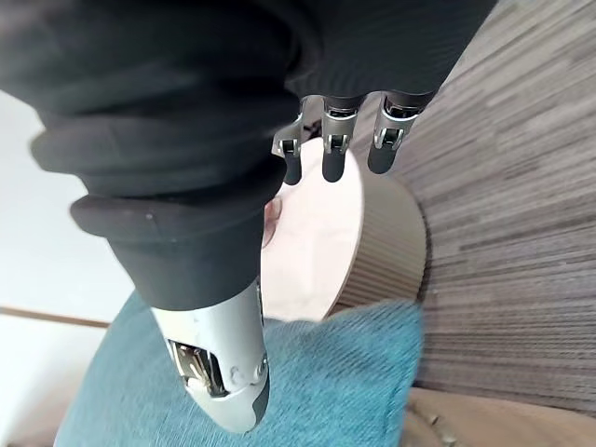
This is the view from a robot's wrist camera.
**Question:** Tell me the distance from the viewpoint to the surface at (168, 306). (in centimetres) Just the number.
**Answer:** 6

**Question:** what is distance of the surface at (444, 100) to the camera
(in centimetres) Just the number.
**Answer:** 76

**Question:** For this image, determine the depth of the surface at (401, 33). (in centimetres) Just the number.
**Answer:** 7

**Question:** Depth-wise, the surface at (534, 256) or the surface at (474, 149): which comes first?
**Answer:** surface at (534, 256)

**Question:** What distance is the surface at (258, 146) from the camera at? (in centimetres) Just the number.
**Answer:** 6

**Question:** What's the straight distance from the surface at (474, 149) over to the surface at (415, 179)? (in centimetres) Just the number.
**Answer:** 15

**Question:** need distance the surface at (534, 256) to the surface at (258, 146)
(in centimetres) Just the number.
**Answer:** 63

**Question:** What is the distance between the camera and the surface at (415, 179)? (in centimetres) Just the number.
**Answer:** 76

